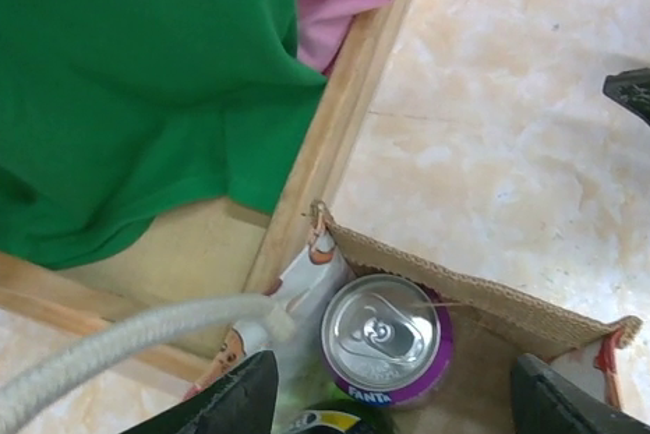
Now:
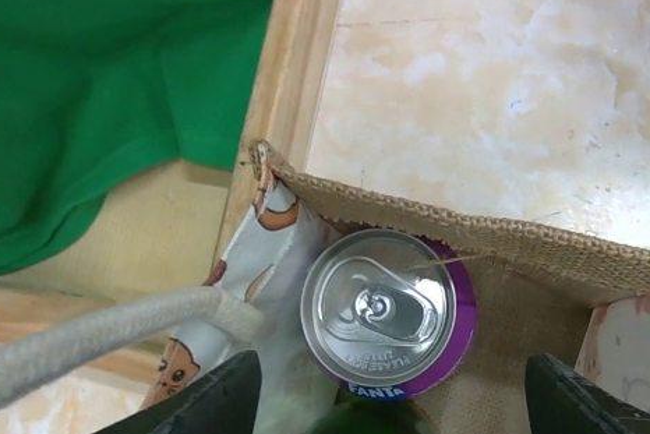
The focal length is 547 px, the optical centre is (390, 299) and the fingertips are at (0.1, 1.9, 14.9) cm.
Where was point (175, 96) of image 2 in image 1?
[232, 149]
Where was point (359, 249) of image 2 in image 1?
[372, 287]
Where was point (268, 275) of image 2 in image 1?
[304, 297]
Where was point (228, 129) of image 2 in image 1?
[270, 181]
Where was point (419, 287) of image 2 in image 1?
[413, 322]
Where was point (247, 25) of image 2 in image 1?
[299, 104]
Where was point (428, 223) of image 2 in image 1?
[428, 275]
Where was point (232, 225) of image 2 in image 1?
[267, 256]
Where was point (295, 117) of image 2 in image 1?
[326, 180]
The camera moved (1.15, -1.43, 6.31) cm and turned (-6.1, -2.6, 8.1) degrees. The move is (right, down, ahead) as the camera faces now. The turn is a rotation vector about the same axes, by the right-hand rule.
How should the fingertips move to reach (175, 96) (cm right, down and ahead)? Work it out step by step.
In image 1: (232, 149)
Lens distortion: small
Without the rotation = (232, 149) rotated by (6.1, 2.6, -8.1) degrees = (230, 110)
Disparity in x = 230 - 175 = 55 px
Pixels from centre = 230 - 390 = -160 px
Depth = (focal length × move right - pixels from centre × move ahead) / disparity = (547 × 1.15 - (-160) × 6.31) / 55 = (629.05 - (-1009.6)) / 55 = 1638.65 / 55 = 29.8 cm
Right of the camera ≈ -11.9 cm
Down from the camera ≈ -11.1 cm
From the fingertips = (right, down, depth) - fingertips = (-11.9, -11.1, 29.8) - (0.1, 1.9, 14.9) = (-12.0, -13.0, 14.9) cm
Would the fingertips close on that exact spot? no
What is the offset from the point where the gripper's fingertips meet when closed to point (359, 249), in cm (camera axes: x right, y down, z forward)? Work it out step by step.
In image 1: (372, 287)
Lens distortion: small
Without the rotation = (372, 287) rotated by (6.1, 2.6, -8.1) degrees = (391, 230)
Disparity in x = 391 - 359 = 32 px
Pixels from centre = 391 - 390 = 1 px
Depth = (focal length × move right - pixels from centre × move ahead) / disparity = (547 × 1.15 - 1 × 6.31) / 32 = (629.05 - 6.31) / 32 = 622.74 / 32 = 19.5 cm
Right of the camera = (x - centre x) × depth / focal length = (359 - 390) × 19.5 / 547 = -1.1 cm
Down from the camera = (y - centre y) × depth / focal length = (249 - 299) × 19.5 / 547 = -1.8 cm
From the fingertips = (right, down, depth) - fingertips = (-1.1, -1.8, 19.5) - (0.1, 1.9, 14.9) = (-1.2, -3.7, 4.6) cm
Would the fingertips close on that exact spot? no
